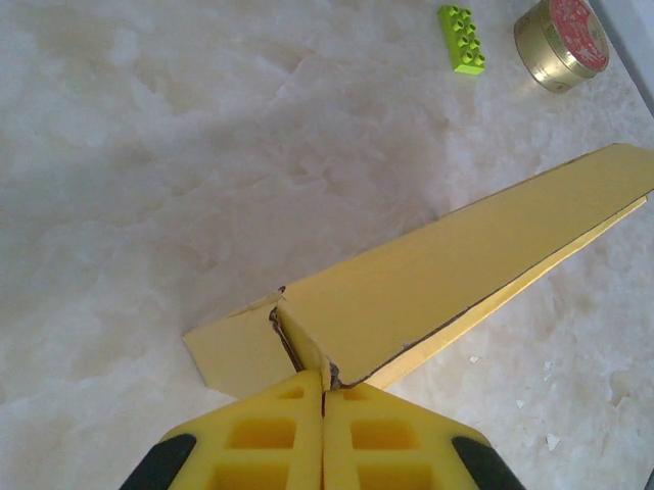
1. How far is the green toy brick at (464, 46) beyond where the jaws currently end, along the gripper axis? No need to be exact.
0.34 m
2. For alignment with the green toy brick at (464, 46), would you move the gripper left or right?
right
